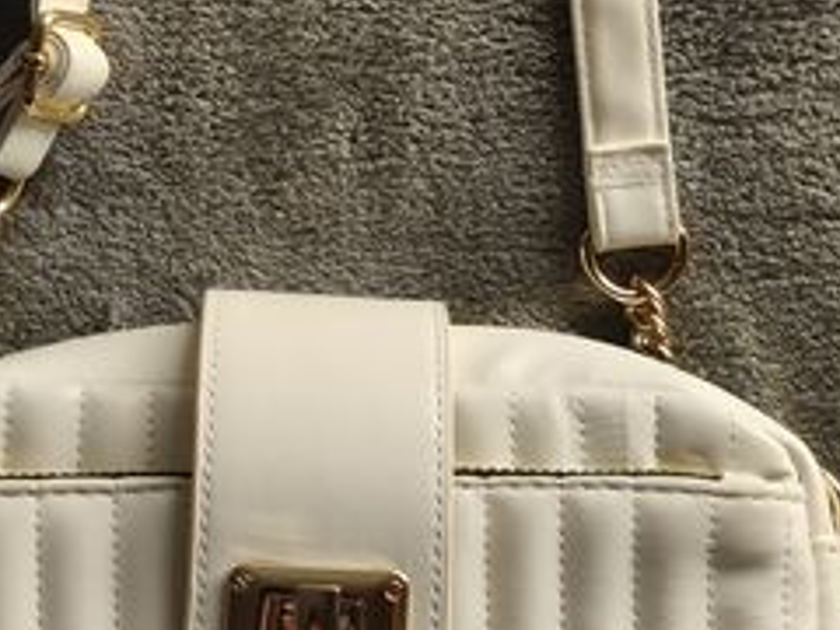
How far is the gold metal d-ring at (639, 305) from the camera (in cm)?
50.5
